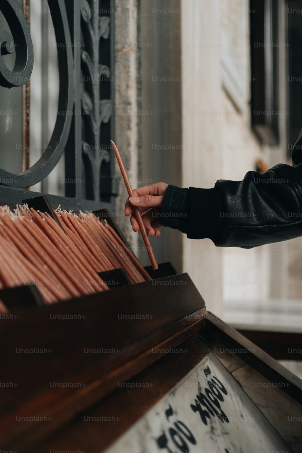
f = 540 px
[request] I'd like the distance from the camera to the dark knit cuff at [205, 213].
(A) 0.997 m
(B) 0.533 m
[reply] (A) 0.997 m
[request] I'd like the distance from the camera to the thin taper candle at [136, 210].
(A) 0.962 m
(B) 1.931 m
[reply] (A) 0.962 m
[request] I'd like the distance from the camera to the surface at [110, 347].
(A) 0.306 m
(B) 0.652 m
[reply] (B) 0.652 m
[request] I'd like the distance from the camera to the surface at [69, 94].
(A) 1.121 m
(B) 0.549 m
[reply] (A) 1.121 m
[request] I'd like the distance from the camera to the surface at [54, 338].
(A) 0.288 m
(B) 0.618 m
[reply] (B) 0.618 m
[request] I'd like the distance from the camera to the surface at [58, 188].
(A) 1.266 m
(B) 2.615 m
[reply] (A) 1.266 m
